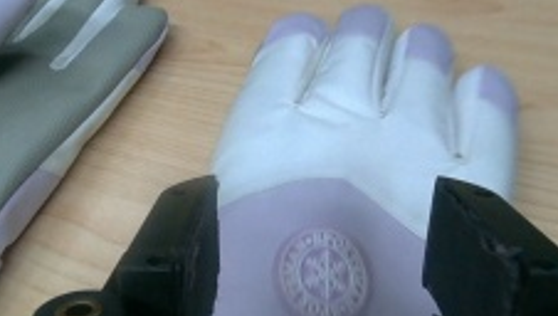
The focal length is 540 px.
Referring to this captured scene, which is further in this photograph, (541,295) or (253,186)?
(253,186)

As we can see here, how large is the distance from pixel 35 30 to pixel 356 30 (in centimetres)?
14.6

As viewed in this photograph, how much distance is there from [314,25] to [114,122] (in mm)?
99

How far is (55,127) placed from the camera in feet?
0.70

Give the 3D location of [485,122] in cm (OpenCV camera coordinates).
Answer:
(7.7, -1.3, 20.2)

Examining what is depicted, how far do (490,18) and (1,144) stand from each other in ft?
0.76

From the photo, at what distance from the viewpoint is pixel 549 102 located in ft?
0.77

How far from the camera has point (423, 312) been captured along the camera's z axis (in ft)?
0.53

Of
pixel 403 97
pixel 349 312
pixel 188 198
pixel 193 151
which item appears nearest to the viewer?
pixel 188 198

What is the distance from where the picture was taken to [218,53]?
0.27 metres

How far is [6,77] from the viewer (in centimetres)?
22.7

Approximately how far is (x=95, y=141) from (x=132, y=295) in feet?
0.59

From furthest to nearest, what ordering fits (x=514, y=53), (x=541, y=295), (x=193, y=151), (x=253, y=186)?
(x=514, y=53)
(x=193, y=151)
(x=253, y=186)
(x=541, y=295)

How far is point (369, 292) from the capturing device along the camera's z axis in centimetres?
16.4

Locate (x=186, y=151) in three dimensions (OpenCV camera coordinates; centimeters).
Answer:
(-4.0, -0.2, 23.1)

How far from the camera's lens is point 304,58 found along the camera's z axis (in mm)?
226

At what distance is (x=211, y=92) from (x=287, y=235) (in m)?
0.10

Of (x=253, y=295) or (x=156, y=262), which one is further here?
(x=253, y=295)

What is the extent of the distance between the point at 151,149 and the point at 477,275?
0.18 m

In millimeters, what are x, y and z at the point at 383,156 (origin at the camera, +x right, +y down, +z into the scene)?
(37, 0, 192)

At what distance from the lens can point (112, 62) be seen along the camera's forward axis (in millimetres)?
239

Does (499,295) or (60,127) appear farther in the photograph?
(60,127)

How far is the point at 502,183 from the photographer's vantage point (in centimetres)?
18.7
